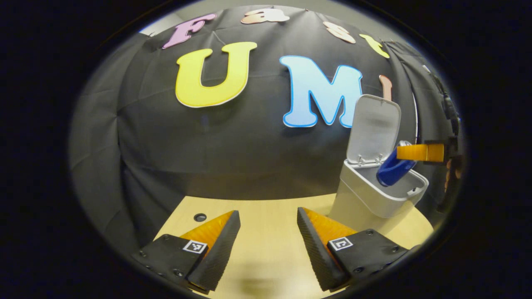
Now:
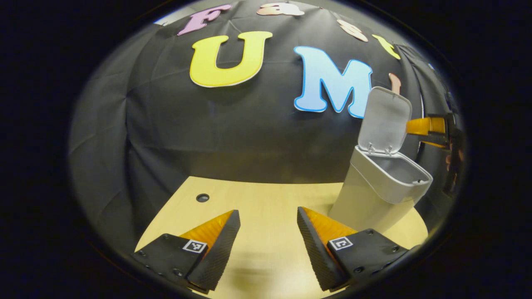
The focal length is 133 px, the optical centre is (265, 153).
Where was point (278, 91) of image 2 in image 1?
[266, 107]
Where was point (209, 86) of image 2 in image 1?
[195, 106]
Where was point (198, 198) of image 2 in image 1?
[195, 218]
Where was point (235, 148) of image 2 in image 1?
[227, 167]
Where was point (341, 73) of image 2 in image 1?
[330, 82]
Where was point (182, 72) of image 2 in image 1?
[169, 90]
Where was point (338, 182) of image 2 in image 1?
[333, 194]
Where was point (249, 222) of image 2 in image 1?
[248, 240]
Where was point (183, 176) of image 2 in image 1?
[180, 196]
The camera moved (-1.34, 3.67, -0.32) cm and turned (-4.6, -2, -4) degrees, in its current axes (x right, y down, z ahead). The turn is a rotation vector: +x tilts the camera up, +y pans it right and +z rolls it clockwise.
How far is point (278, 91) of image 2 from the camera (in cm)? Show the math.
Match in image 1: (266, 107)
Lens distortion: too large to triangulate
Depth by eye ≈ 41.3 cm
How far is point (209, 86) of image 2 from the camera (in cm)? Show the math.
Match in image 1: (195, 106)
Lens distortion: too large to triangulate
Depth by eye ≈ 39.3 cm
